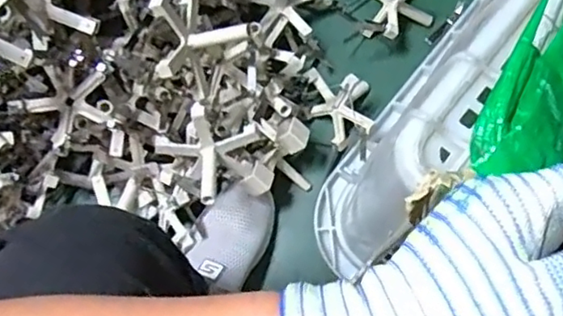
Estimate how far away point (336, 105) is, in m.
0.702
